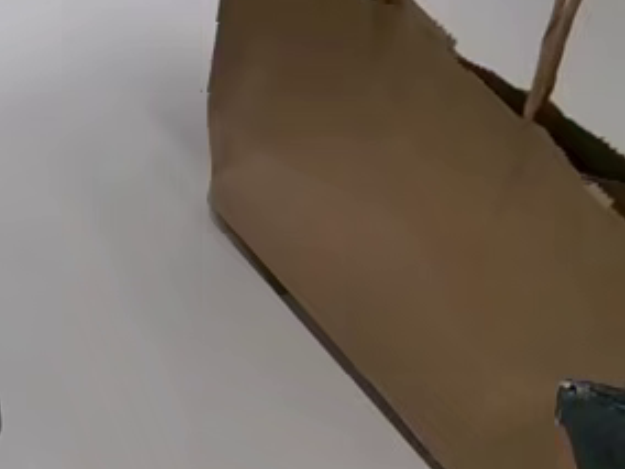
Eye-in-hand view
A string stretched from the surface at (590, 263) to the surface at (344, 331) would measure one hundred eleven millimetres.
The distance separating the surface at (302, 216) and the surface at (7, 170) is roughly one hundred forty-six millimetres.
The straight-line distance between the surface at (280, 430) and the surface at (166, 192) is one hundred thirty-one millimetres.
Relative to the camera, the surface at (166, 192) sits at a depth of three hundred eighty-six millimetres.
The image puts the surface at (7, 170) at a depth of three hundred eighty-one millimetres.
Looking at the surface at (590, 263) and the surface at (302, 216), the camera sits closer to the surface at (590, 263).
